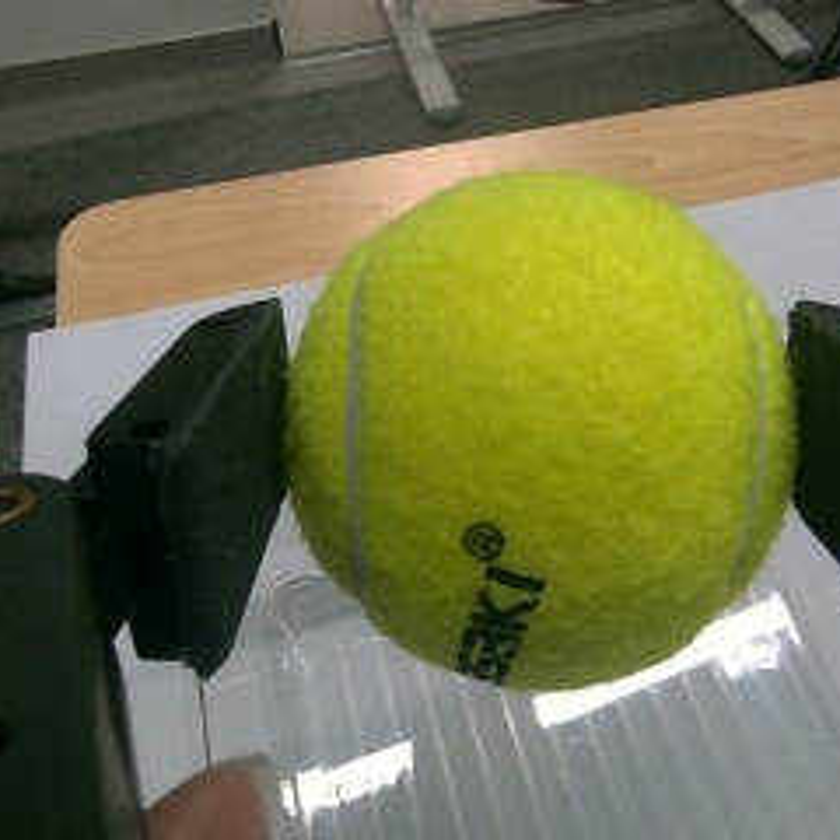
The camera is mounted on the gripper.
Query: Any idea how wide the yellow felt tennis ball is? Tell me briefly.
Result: 65 mm, roughly.
